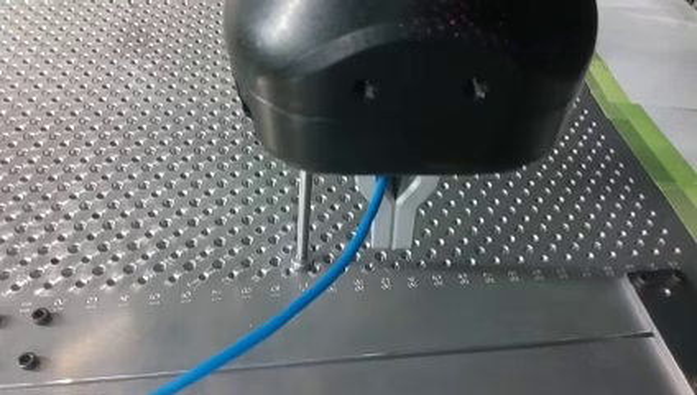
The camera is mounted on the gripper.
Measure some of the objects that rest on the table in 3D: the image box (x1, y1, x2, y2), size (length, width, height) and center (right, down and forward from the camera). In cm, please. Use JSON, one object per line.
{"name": "metal rod", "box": [296, 171, 312, 267], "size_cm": [0.8, 0.6, 9.1], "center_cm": [-3.0, 1.8, 33.5]}

